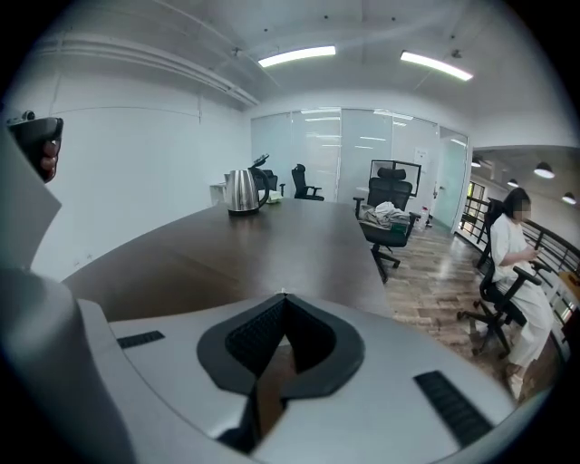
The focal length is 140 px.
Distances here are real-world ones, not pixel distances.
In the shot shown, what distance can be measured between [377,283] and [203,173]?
3.150m

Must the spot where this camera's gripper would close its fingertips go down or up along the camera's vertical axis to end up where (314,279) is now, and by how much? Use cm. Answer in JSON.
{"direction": "down", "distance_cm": 5.0}

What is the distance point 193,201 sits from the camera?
2.369 metres

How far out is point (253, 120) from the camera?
293.6 cm

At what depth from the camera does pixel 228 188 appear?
57.9cm

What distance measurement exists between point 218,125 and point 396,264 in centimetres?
402.3

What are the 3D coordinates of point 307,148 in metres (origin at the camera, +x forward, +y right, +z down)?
(2.799, 0.443, -1.812)

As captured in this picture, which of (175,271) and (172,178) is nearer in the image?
(175,271)

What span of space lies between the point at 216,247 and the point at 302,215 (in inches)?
16.05

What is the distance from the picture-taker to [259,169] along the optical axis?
62.8 centimetres

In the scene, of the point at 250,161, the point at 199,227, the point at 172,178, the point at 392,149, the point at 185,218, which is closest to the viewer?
the point at 199,227

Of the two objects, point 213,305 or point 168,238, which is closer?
point 213,305

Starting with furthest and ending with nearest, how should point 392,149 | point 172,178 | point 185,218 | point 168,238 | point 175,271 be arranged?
point 392,149, point 172,178, point 185,218, point 168,238, point 175,271

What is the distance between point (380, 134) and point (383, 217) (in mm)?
2170

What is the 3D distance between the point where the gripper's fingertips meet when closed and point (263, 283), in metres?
0.162

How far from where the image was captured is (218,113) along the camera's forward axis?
2.304 metres

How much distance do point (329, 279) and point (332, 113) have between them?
339.1 centimetres

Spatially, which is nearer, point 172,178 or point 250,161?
point 172,178

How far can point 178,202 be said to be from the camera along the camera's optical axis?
6.847ft

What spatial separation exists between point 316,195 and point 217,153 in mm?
2451

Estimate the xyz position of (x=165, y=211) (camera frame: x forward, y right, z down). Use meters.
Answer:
(1.893, -2.119, -0.297)

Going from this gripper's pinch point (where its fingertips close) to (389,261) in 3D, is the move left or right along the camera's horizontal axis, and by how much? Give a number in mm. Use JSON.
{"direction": "right", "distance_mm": 1311}

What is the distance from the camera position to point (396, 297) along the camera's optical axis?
1009 mm

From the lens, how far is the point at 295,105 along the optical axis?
2.485 m

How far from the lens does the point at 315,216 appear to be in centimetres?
63.8

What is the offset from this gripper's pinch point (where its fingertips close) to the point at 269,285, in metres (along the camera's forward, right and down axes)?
(0.144, -0.028, 0.055)

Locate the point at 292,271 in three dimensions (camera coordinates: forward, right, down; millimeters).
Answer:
(288, 9, 92)
